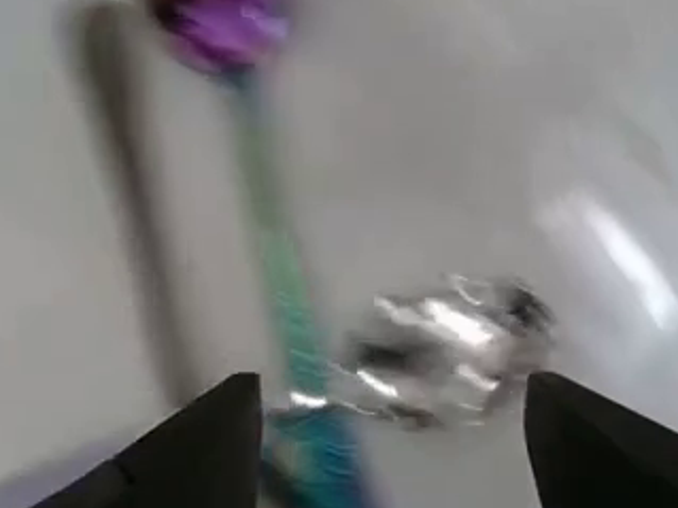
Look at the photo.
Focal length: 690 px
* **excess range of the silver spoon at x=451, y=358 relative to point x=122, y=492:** 103mm.
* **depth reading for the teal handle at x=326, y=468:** 171mm.
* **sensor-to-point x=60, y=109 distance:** 214mm.
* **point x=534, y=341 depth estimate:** 165mm.
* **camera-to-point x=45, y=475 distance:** 191mm.
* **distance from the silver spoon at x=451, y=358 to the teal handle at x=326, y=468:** 42mm.
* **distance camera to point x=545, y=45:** 179mm.
